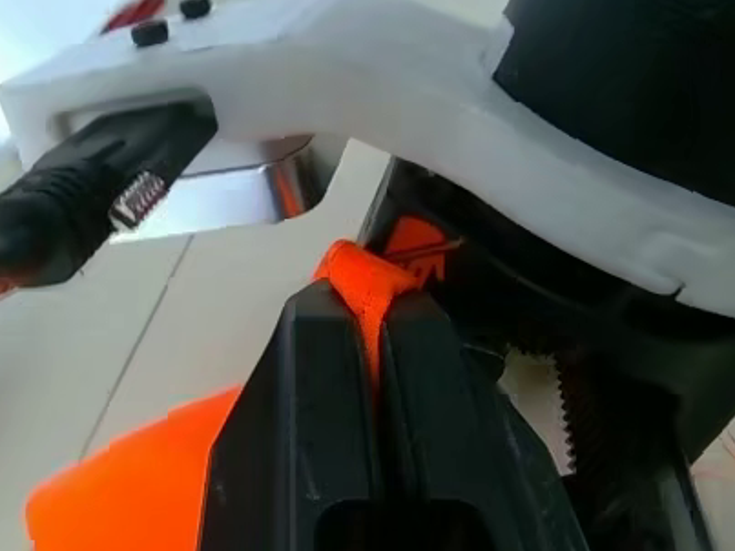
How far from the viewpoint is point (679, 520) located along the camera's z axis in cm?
10.5

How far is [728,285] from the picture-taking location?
92mm

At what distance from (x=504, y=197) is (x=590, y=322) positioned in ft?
0.073

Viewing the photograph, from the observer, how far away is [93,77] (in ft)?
0.330

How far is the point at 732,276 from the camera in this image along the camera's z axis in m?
0.091

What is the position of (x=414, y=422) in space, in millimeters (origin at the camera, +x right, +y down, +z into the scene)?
(4, 13, 65)

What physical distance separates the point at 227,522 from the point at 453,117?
0.058 meters

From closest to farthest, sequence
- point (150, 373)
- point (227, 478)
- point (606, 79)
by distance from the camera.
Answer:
1. point (227, 478)
2. point (606, 79)
3. point (150, 373)

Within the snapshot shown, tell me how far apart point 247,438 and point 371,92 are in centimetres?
5.0

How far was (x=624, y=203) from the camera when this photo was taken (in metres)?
0.089

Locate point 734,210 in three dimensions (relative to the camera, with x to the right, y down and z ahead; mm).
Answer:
(43, -8, 91)

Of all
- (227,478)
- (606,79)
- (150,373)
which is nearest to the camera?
(227,478)

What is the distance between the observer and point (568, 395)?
123 millimetres

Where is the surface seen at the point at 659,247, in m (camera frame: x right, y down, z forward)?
(0.035, -0.003, 0.091)

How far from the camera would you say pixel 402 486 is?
0.064m

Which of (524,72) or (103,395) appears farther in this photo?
(103,395)

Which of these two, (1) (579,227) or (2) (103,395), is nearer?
(1) (579,227)

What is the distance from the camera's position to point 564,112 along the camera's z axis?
9.2 centimetres

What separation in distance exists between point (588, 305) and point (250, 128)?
0.173ft

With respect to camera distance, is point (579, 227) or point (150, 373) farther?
point (150, 373)

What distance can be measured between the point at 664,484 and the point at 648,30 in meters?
0.063

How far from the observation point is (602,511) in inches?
4.40
